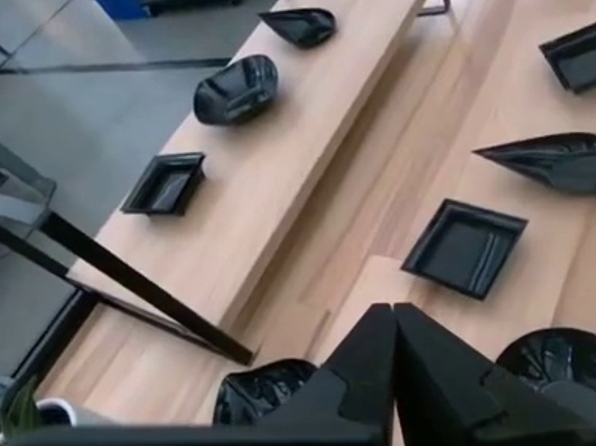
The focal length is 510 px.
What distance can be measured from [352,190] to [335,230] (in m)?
0.041

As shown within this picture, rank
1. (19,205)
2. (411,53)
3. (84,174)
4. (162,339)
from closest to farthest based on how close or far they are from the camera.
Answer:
(19,205) → (162,339) → (411,53) → (84,174)

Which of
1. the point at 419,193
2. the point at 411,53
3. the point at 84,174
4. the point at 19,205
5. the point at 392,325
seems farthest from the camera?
the point at 84,174

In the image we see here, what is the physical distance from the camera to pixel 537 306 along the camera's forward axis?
28.4 cm

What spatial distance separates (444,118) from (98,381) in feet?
1.179

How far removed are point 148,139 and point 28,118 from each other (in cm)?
134.4

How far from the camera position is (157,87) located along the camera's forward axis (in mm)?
2854

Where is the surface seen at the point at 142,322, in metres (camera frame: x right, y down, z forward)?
(-0.131, 0.085, 0.441)

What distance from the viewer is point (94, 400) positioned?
414 millimetres

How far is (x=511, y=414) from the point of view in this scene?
5.7 centimetres

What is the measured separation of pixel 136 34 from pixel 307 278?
3490 mm

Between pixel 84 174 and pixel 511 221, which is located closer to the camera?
pixel 511 221

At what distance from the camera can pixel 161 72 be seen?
9.665ft

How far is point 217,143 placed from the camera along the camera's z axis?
47.2 cm

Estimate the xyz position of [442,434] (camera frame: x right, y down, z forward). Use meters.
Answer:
(0.020, 0.029, 0.066)

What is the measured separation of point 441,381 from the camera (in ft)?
0.222

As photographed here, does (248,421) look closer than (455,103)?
Yes

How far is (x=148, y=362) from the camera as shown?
1.349 ft

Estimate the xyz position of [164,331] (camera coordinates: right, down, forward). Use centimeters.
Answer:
(-10.8, 9.0, 42.3)

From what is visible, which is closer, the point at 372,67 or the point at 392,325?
the point at 392,325

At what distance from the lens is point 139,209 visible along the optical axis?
44.7 centimetres

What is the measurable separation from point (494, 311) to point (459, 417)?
26.0cm

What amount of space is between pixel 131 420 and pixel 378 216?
0.791 feet
